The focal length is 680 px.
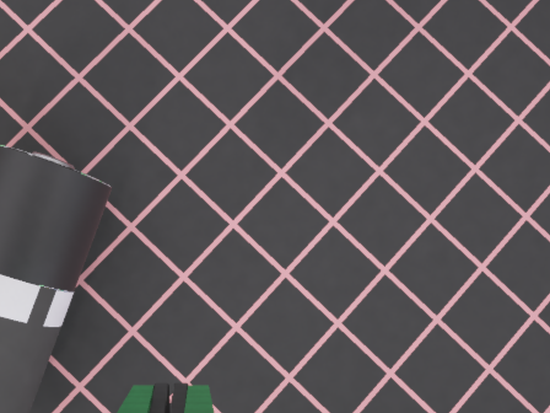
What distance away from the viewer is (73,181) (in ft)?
0.42

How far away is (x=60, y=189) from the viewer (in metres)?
0.13

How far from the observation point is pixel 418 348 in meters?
0.16

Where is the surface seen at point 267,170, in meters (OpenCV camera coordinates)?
(-0.002, -0.008, 0.156)

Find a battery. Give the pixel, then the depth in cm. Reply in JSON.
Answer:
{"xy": [1, 290], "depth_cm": 12.2}

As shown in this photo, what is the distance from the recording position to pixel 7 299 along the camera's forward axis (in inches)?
4.81

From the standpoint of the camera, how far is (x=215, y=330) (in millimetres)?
151

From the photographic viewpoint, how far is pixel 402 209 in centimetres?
15.9

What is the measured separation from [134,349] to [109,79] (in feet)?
0.20

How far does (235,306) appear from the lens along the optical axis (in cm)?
15.2

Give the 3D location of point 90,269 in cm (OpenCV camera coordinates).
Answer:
(-4.1, 1.4, 14.9)

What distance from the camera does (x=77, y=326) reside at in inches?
5.82

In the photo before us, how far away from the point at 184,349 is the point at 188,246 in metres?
0.02
